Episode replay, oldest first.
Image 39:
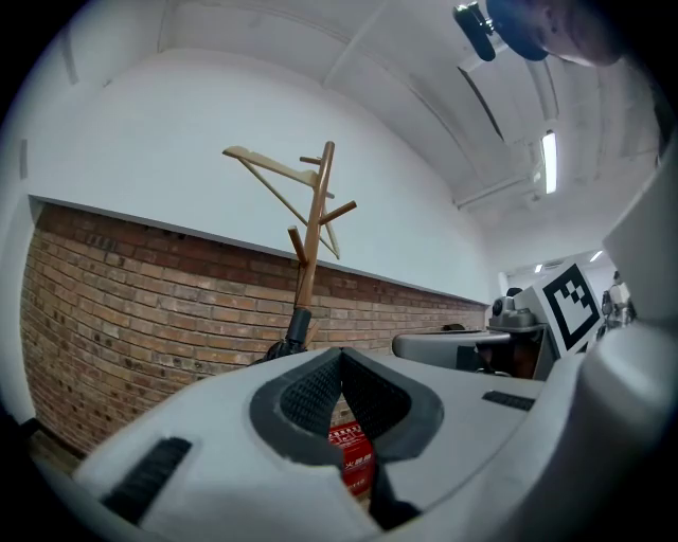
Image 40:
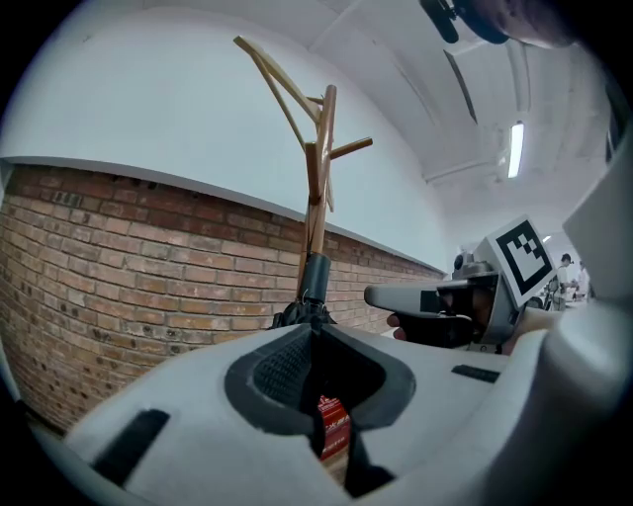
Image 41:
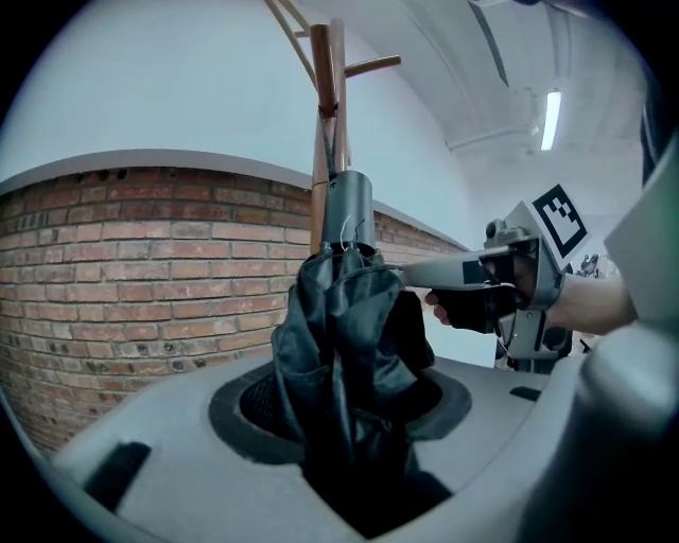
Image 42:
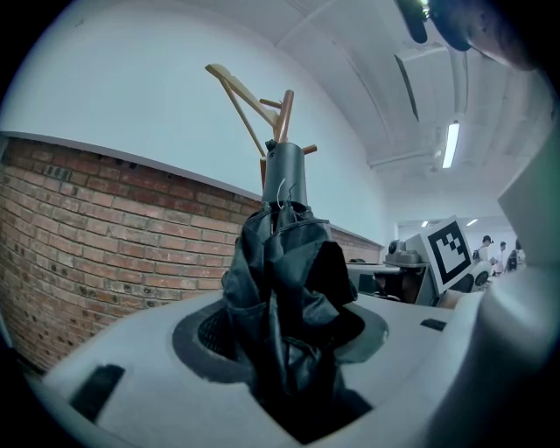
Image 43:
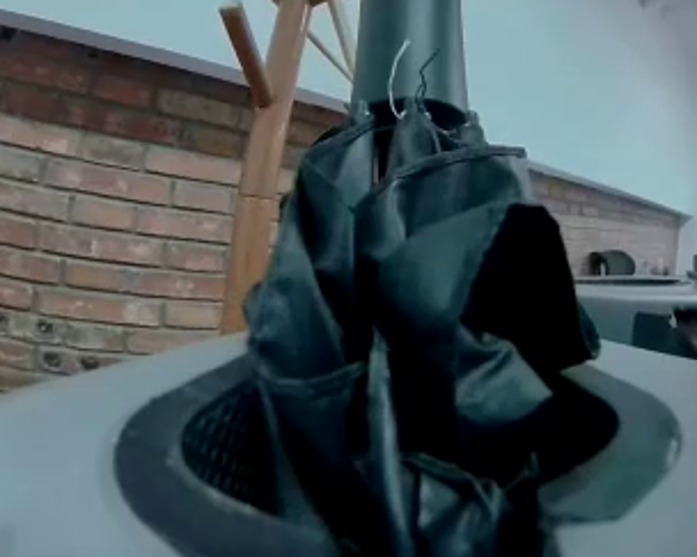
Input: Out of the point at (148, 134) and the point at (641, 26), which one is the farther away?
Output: point at (641, 26)
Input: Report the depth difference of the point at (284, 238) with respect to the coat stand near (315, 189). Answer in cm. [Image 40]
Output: 45.5
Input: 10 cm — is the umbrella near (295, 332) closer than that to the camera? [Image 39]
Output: no
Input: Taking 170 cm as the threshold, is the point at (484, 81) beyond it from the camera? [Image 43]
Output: no
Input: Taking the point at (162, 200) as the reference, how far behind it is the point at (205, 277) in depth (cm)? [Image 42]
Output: 10.4
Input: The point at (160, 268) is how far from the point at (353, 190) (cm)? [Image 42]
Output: 171.0
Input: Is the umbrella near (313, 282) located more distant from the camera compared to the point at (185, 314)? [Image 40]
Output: no
